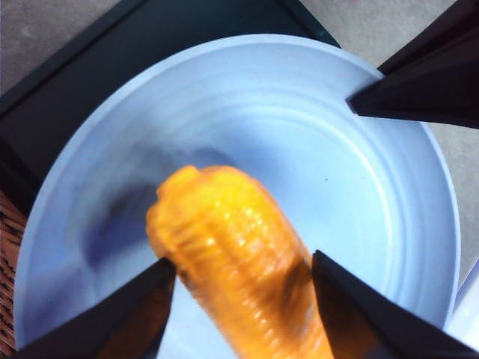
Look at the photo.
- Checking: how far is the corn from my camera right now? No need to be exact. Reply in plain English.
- 0.11 m, roughly.
